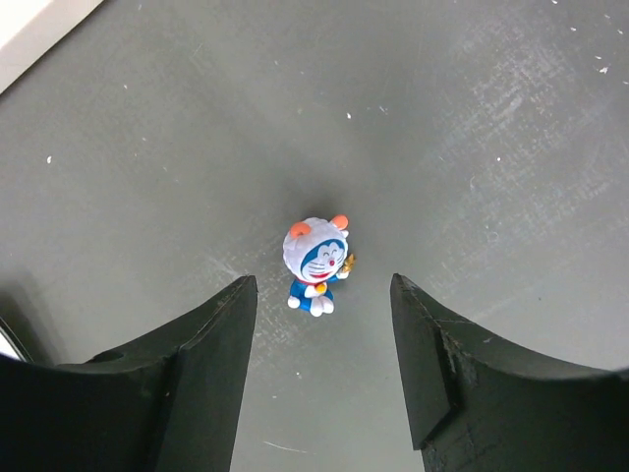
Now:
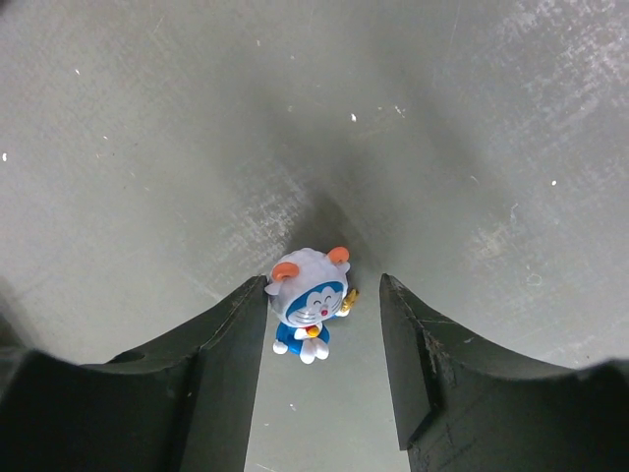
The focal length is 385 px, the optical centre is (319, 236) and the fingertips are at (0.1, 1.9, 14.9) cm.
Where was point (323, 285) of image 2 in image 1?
[330, 240]
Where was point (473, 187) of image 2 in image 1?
[441, 165]
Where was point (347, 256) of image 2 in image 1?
[346, 223]
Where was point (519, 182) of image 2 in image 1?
[474, 159]
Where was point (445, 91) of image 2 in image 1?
[416, 95]
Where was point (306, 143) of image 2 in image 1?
[312, 136]
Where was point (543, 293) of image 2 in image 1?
[500, 247]
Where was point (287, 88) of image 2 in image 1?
[298, 95]
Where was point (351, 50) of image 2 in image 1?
[346, 67]
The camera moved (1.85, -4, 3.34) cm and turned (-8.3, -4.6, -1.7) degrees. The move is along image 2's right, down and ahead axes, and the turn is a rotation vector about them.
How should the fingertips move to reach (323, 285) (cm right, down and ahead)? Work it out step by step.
Same point in image 1: (330, 240)
Lens distortion: small
Without the rotation = (330, 240) rotated by (8.3, 4.6, 1.7) degrees = (362, 185)
Parallax in y = 185 - 285 = -100 px
Pixels from centre = 185 - 236 = -51 px
Depth = (focal length * move down - pixels from centre * move ahead) / parallax = (385 * (-4) - (-51) * 3.34) / (-100) = (-1540 - (-170.34)) / (-100) = -1369.66 / (-100) = 13.7 cm
Right of the camera = (x - centre x) * depth / focal length = (323 - 319) * 13.7 / 385 = 0.1 cm
Down from the camera = (y - centre y) * depth / focal length = (285 - 236) * 13.7 / 385 = 1.7 cm
From the fingertips = (right, down, depth) - fingertips = (0.1, 1.7, 13.7) - (0.1, 1.9, 14.9) = (0.0, -0.2, -1.2) cm
Between the fingers? maybe
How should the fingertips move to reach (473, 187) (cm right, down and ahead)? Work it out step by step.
Same point in image 1: (441, 165)
Lens distortion: small
Without the rotation = (441, 165) rotated by (8.3, 4.6, 1.7) degrees = (485, 107)
Parallax in y = 107 - 187 = -80 px
Pixels from centre = 107 - 236 = -129 px
Depth = (focal length * move down - pixels from centre * move ahead) / parallax = (385 * (-4) - (-129) * 3.34) / (-80) = (-1540 - (-430.86)) / (-80) = -1109.14 / (-80) = 13.9 cm
Right of the camera = (x - centre x) * depth / focal length = (473 - 319) * 13.9 / 385 = 5.6 cm
Down from the camera = (y - centre y) * depth / focal length = (187 - 236) * 13.9 / 385 = -1.8 cm
From the fingertips = (right, down, depth) - fingertips = (5.6, -1.8, 13.9) - (0.1, 1.9, 14.9) = (5.5, -3.7, -1.0) cm
Between the fingers? no
